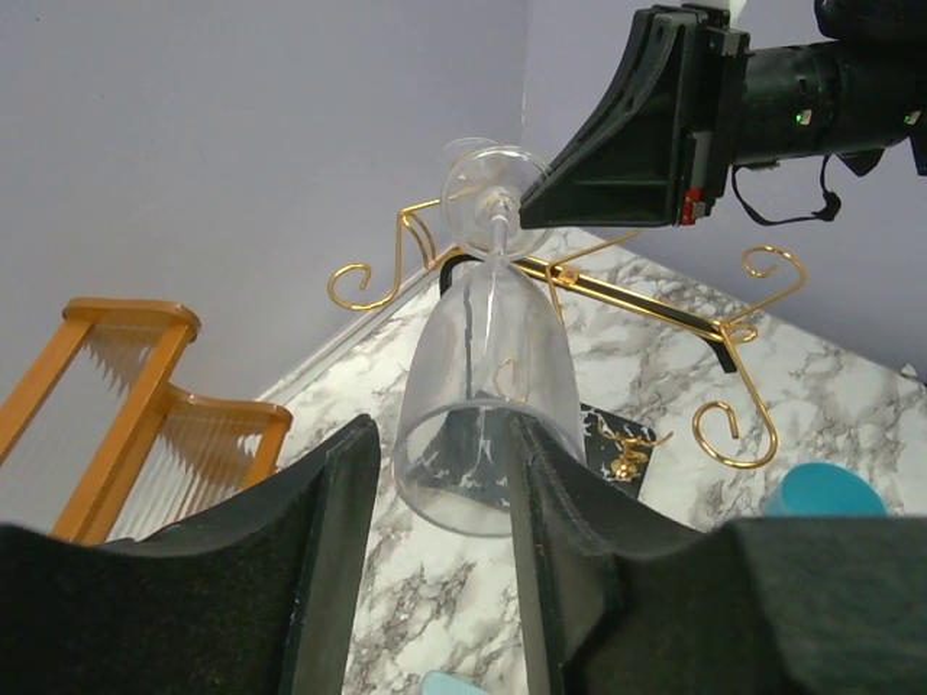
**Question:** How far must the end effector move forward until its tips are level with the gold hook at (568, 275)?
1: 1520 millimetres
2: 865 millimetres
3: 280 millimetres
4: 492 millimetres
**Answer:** 3

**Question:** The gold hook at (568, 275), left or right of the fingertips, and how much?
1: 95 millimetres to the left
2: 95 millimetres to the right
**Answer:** 2

